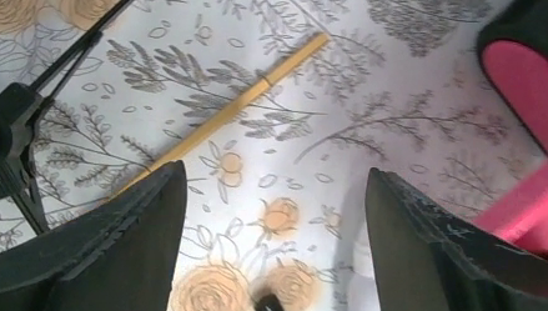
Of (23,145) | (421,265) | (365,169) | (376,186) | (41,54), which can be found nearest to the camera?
(421,265)

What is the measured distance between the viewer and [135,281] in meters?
0.104

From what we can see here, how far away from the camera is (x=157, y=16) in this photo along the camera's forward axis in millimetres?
263

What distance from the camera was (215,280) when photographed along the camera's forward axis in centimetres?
28.1

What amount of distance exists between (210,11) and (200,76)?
3.3 cm

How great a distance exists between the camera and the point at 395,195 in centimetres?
11.8

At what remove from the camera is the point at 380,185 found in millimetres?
133

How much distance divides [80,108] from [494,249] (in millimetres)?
217

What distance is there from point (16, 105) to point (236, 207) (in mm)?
123

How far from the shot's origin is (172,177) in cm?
13.7

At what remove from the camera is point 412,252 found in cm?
10.2

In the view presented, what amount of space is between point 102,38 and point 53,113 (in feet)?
0.141

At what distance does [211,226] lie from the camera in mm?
278

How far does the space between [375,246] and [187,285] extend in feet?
0.529

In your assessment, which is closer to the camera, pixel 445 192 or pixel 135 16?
pixel 135 16

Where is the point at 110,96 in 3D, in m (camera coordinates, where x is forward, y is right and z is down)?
(0.262, -0.080, -0.029)

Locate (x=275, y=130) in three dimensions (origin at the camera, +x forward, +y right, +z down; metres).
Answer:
(0.282, 0.001, -0.013)

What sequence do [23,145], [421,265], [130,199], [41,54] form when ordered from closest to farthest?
[421,265] < [130,199] < [23,145] < [41,54]

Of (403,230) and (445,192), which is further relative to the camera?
(445,192)

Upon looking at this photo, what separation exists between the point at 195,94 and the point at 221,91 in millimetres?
13

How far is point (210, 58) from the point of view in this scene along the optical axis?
0.889ft

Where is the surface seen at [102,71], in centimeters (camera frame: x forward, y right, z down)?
(26.0, -8.3, -4.1)

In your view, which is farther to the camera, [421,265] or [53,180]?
[53,180]
